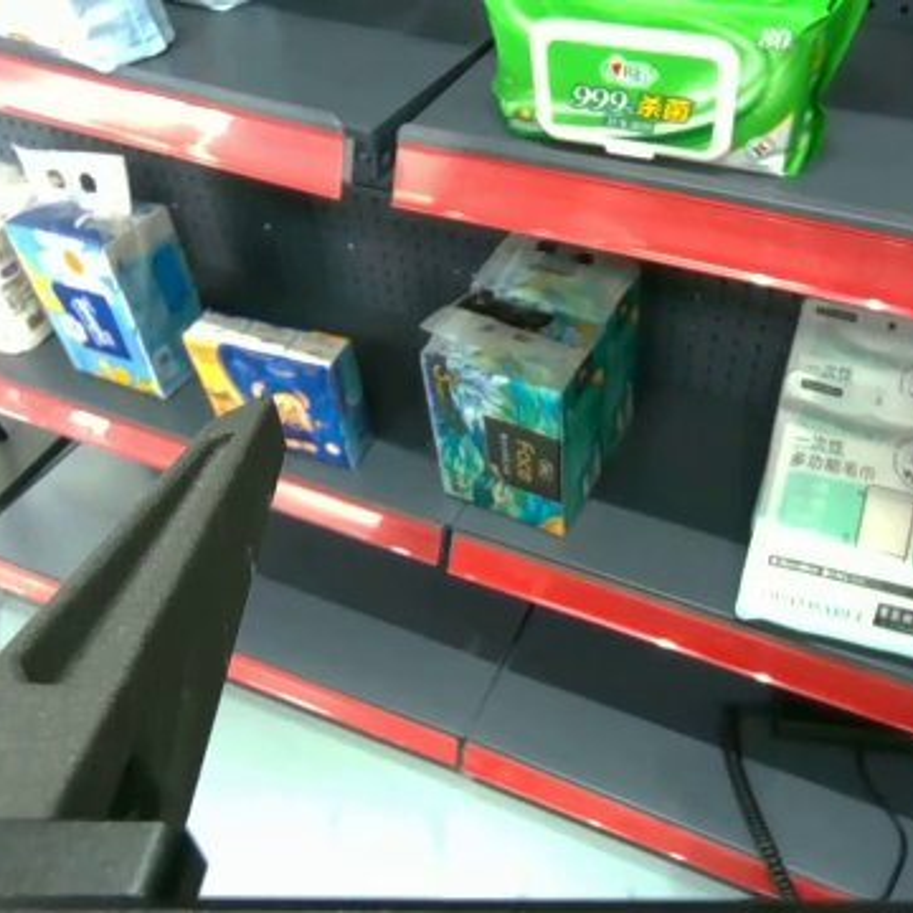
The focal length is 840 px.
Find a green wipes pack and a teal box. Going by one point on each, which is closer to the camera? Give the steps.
Green wipes pack: at (642, 77), depth: about 43.8 cm
Teal box: at (102, 262), depth: about 75.8 cm
Depths: 43.8 < 75.8
Answer: green wipes pack
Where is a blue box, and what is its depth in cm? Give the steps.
Location: (254, 358)
Edge pixels: (199, 375), (364, 405)
Apparent size = sqrt((364 - 199)^2 + (405 - 375)^2) = 168 px
Physical size: about 15.2 cm
Depth = focal length * physical size / apparent size = 840 * 15.2 / 168 = 76.0 cm
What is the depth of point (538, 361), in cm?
65.2
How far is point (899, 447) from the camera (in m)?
0.704
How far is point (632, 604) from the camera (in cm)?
71.7
